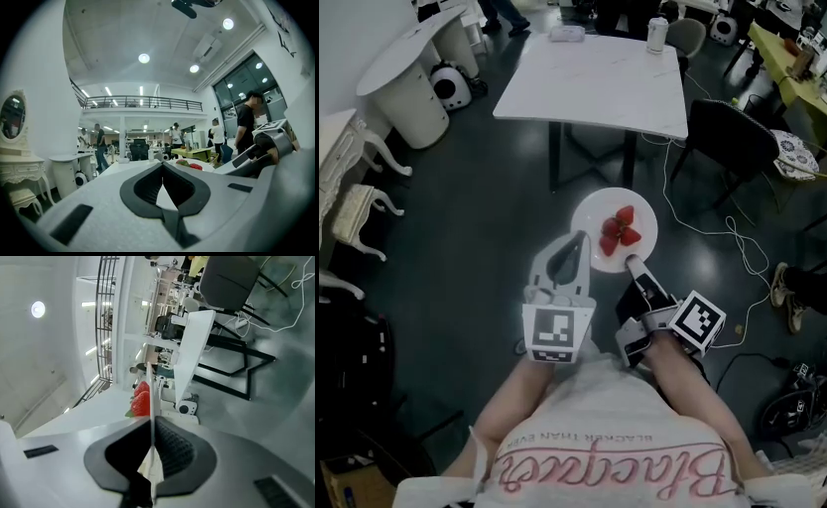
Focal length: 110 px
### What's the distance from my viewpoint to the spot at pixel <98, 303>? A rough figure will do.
About 10 ft

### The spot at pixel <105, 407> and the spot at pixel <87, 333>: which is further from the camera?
The spot at pixel <87, 333>

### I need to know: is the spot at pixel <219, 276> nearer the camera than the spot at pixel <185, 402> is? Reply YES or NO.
YES

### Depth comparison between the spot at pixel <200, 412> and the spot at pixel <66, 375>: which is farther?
The spot at pixel <66, 375>

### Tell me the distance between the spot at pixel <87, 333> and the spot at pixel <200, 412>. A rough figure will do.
About 23 ft

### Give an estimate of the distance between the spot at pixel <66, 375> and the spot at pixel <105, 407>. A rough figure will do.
About 15 ft

